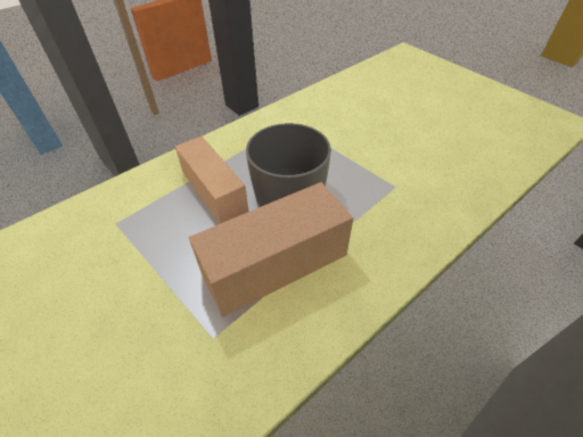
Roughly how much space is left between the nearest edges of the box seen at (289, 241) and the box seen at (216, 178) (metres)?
0.07 meters
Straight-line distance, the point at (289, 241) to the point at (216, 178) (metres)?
0.19 meters
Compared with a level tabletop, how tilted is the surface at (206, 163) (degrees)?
0 deg
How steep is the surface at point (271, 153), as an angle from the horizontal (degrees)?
86 deg
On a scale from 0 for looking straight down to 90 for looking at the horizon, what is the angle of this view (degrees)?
41 deg
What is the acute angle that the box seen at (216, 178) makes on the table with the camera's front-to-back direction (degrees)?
34 deg
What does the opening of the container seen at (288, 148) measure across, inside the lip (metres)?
0.12 meters
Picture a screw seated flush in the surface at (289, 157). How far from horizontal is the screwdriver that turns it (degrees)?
5 deg
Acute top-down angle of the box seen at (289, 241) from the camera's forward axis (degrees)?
61 deg
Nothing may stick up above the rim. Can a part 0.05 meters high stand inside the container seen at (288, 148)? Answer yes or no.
yes
